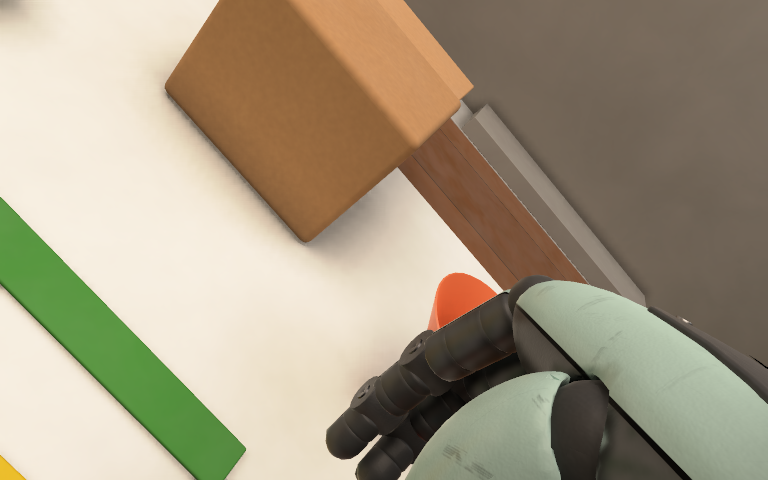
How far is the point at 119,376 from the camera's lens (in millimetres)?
256

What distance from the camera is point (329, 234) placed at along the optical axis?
1.422ft

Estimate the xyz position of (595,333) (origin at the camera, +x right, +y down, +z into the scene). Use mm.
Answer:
(34, 15, 83)

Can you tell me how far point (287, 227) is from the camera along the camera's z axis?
402mm

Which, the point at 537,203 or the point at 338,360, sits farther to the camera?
the point at 537,203

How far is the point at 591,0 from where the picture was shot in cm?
153.1

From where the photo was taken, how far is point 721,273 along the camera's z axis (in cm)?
173.8

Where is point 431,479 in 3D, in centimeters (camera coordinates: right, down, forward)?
(0.7, 3.8, 8.1)

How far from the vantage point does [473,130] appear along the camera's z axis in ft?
5.318

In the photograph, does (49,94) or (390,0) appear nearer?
(49,94)

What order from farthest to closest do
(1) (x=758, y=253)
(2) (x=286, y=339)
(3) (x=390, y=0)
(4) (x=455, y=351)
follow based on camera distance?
(1) (x=758, y=253) > (3) (x=390, y=0) > (2) (x=286, y=339) > (4) (x=455, y=351)

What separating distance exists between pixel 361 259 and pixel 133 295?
20.0 centimetres

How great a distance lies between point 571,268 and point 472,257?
1.175 ft

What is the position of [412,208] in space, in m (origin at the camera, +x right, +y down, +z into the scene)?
(0.031, -0.034, 0.555)

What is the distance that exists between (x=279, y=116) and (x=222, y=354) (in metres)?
0.164

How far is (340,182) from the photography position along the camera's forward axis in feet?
1.195

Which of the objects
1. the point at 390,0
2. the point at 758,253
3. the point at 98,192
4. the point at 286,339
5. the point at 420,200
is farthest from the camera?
the point at 758,253

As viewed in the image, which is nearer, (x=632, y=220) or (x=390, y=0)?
(x=390, y=0)

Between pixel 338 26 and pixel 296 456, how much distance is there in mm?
272

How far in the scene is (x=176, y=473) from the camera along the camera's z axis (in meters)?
0.253

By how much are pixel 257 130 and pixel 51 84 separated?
12.7 centimetres

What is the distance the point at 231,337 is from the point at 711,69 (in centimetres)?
167.5

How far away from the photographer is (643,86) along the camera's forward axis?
1.580 metres
